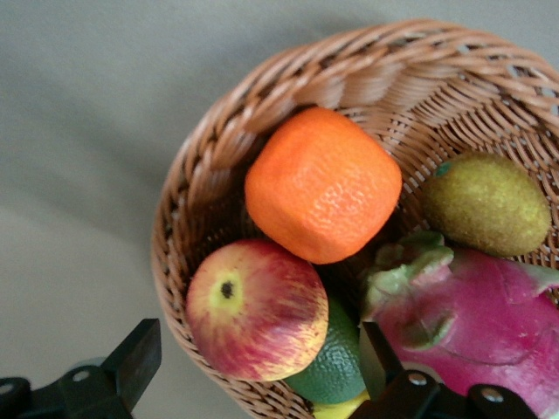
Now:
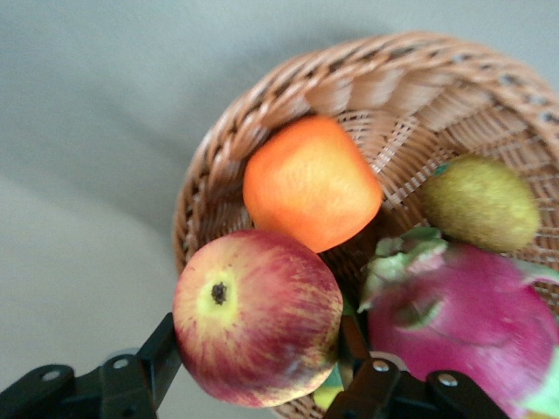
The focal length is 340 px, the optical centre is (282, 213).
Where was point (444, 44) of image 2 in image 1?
[448, 34]
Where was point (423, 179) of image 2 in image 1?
[422, 179]
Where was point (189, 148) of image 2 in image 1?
[165, 155]
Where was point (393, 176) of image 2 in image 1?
hidden
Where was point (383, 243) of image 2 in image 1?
[383, 251]
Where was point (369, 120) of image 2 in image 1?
[363, 117]
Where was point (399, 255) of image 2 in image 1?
[402, 267]
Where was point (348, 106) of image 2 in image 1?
[340, 104]
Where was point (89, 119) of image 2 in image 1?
[51, 126]
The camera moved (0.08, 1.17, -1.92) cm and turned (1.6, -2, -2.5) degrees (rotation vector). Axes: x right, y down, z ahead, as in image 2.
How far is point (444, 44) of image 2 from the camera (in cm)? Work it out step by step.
Match in image 1: (448, 34)
Lens distortion: small
With the camera's turn undone = (448, 34) rotated by (-1.6, 2, 2.5) degrees = (468, 50)
Shift in x = 468 − 444 = 24 px
Pixels from centre = 468 − 282 = 186 px
Depth = (focal length × move right − pixels from centre × move ahead) / shift = (340 × 0.08 − 186 × (-1.92)) / 24 = (27.2 − (-357.12)) / 24 = 384.32 / 24 = 16.0 cm
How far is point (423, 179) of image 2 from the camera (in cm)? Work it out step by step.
Match in image 1: (422, 179)
Lens distortion: small
With the camera's turn undone = (422, 179) rotated by (-1.6, 2, 2.5) degrees = (437, 195)
Shift in y = 195 − 179 = 16 px
Pixels from centre = 195 − 213 = -18 px
Depth = (focal length × move down − pixels from centre × move ahead) / shift = (340 × 1.17 − (-18) × (-1.92)) / 16 = (397.8 − 34.56) / 16 = 363.24 / 16 = 22.7 cm
